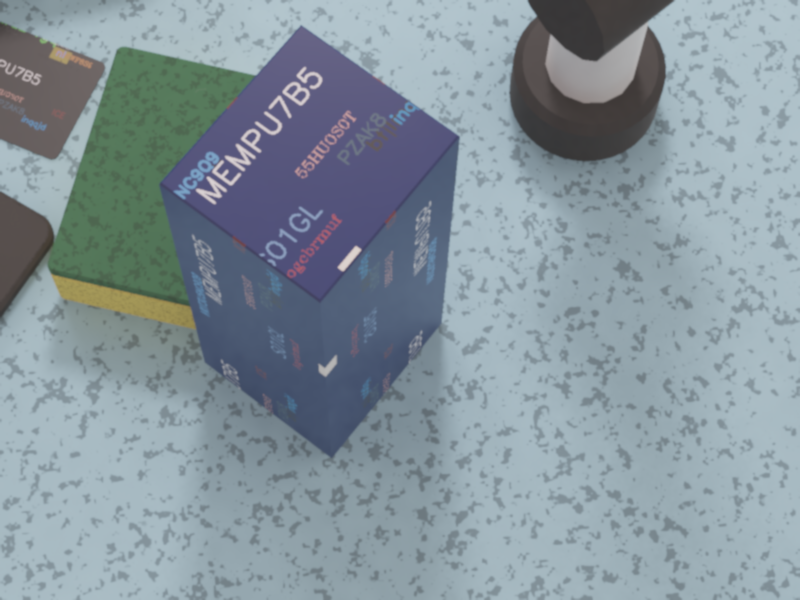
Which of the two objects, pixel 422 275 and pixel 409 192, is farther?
pixel 422 275

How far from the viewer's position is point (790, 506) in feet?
2.775

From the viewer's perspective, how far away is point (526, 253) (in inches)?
34.83

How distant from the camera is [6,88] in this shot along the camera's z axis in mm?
909

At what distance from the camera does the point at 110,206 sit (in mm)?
850

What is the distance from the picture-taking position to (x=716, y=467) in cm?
85.1

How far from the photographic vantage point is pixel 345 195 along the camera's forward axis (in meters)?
0.678

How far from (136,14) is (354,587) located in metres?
0.292

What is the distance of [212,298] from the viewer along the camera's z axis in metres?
0.760

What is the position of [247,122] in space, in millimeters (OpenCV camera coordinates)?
(-53, -62, 687)

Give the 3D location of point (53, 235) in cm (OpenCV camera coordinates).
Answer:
(-15.6, -2.9, 88.0)

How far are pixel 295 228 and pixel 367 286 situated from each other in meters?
0.047

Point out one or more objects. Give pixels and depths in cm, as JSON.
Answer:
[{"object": "sponge", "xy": [123, 179], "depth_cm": 85.5}]

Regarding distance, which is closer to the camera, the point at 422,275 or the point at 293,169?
the point at 293,169

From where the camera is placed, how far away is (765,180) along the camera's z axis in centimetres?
89.9

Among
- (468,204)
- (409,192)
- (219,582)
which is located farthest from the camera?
(468,204)

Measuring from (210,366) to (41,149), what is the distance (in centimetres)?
13.2

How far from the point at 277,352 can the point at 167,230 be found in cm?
11.3
